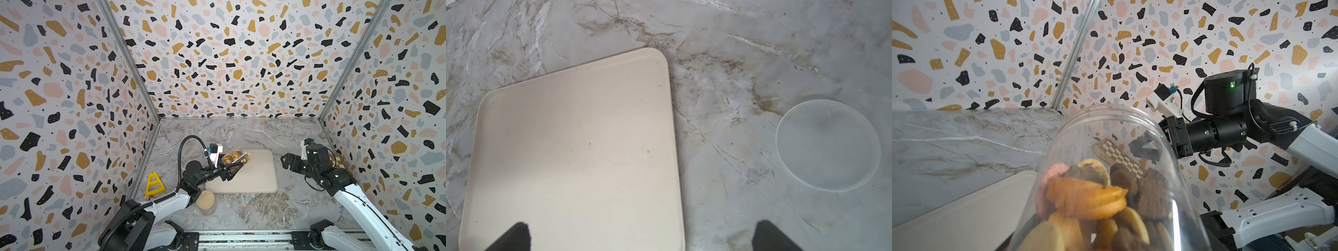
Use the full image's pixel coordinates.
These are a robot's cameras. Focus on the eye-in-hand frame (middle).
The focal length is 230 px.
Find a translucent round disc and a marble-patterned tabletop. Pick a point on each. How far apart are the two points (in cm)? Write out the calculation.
Translucent round disc: pixel (828, 146), depth ≈ 22.9 cm
Marble-patterned tabletop: pixel (745, 5), depth ≈ 30.5 cm
Offset in the image plane ≈ 16.8 cm
Depth offset = 30.5 - 22.9 = 7.6 cm
Straight-line distance = sqrt(offset in the image plane^2 + depth offset^2) = sqrt(16.8^2 + 7.6^2) = 18.4 cm
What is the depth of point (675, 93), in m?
0.311
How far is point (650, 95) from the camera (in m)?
0.321
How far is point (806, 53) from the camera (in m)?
0.263
